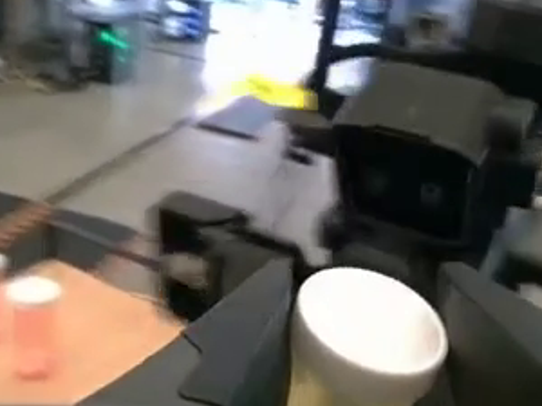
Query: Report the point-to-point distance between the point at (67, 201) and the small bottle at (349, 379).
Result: About 2.828 m.
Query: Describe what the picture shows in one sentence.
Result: A blurry indoor view shows dark gripper jaws holding a white-topped container, with a pink white-capped bottle on an orange-brown surface to the left, black equipment on the right and a grey floor behind.
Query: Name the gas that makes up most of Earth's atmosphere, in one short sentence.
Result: Nitrogen makes up most of Earth's atmosphere.
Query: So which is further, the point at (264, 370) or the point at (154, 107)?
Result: The point at (154, 107), I'd say.
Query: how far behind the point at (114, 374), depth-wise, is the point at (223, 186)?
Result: by 2.743 m
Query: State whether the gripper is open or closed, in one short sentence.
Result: The gripper is closed around an object.
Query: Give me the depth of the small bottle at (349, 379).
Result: 0.090 m.
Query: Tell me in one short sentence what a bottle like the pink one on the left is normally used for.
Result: It is normally used for holding small contents such as pills or liquid.
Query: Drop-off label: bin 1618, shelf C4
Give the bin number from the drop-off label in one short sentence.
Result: The bin number is 1618.
